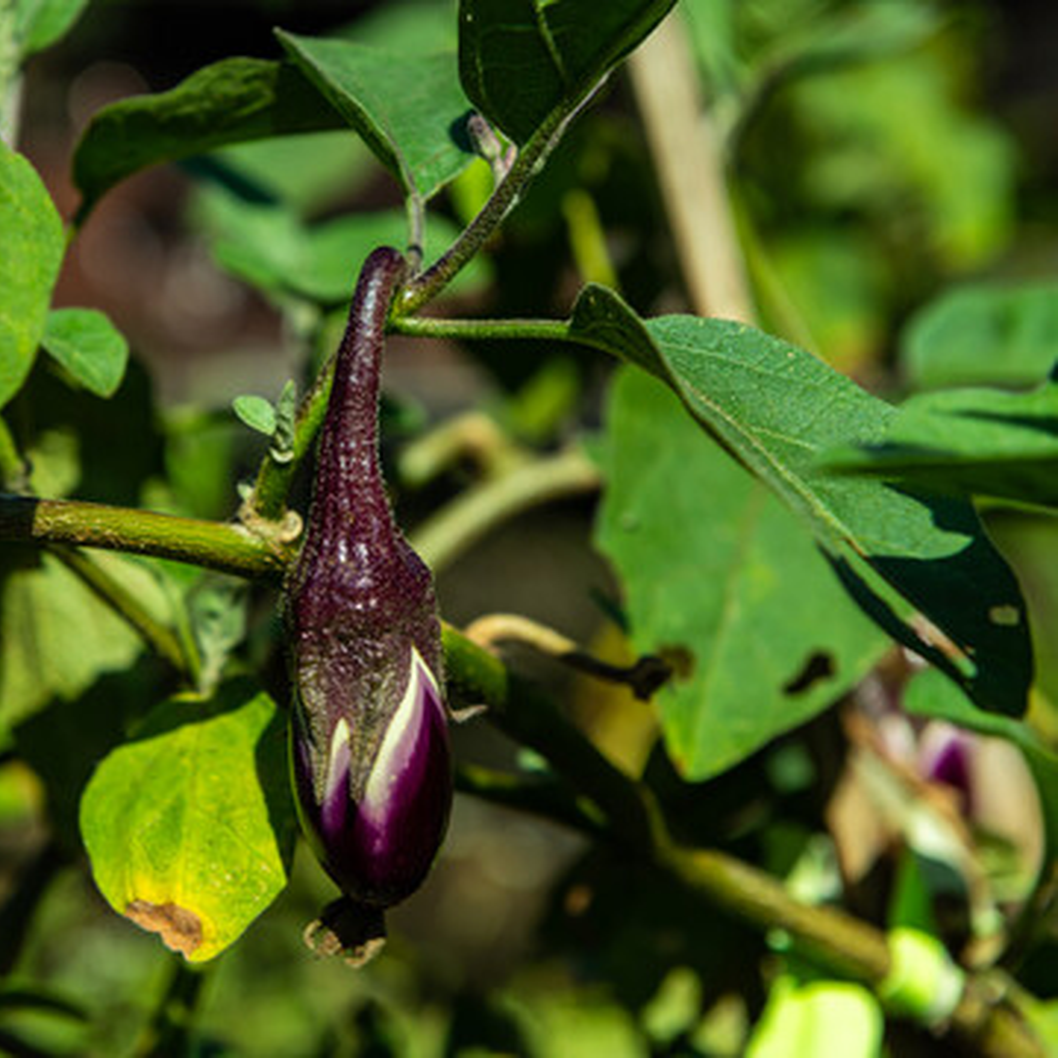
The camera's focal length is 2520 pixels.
Report the point-to-point distance between the young eggplant seen at column 362, row 659 and the green leaf seen at column 841, row 506. (in mm)
68 millimeters
Which is farther out, the point at column 171, row 595 or the point at column 339, row 745?
the point at column 171, row 595
Say how far the point at column 483, row 77 is from the point at column 171, row 595. (in mm)
107 millimeters
In this picture, how far from the camera is the green leaf seen at column 841, row 506? (in mm)
337 millimeters
Give an estimate of the distance between the point at column 339, row 745 and the point at column 263, row 833. (in mm)
31 millimeters
the camera and the young eggplant seen at column 362, row 659 less than 540 millimeters apart? (Y/N)
Y
What's the camera depth reading for the point at column 483, row 77? (in mm)
346 millimeters
